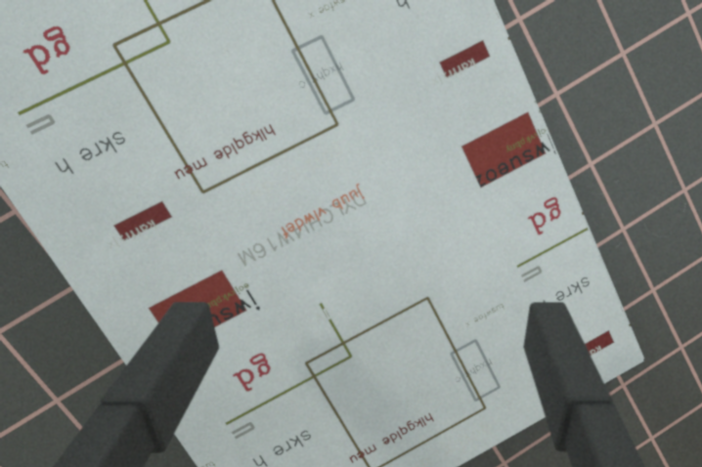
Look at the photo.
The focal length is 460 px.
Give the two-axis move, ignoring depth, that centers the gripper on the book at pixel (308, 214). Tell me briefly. Move the gripper 0.8 in to the left and 0.6 in up.
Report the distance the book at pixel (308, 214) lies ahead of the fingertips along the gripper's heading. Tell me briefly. 1.3 in more.
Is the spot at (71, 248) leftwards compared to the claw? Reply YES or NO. YES.
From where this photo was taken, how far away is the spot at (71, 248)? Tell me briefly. Roughly 5.3 in from the viewpoint.
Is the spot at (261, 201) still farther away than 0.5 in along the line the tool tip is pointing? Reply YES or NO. YES.
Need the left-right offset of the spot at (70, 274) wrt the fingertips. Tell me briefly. Looks like 3.5 in to the left.
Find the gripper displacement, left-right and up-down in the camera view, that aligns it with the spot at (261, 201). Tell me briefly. Correction is 1.4 in to the left and 0.8 in up.
